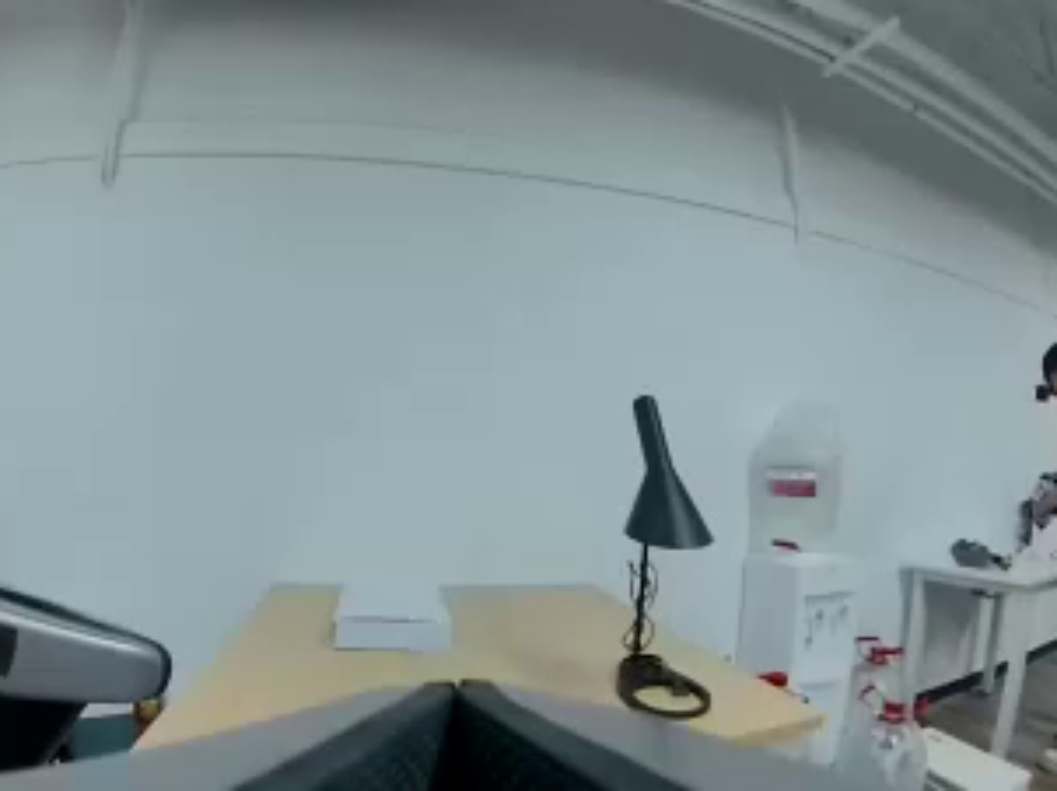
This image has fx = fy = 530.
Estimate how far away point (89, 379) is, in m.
1.476
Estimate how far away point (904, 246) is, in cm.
206.5
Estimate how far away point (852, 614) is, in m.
1.545
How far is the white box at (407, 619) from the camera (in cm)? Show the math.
True size ≈ 23.0 cm
Edges: (337, 619), (449, 619)
Size in the image = 449 - 337 = 112 px
Distance from the camera = focal length * true size / size in the image = 530 * 23.0 / 112 = 108.8 cm
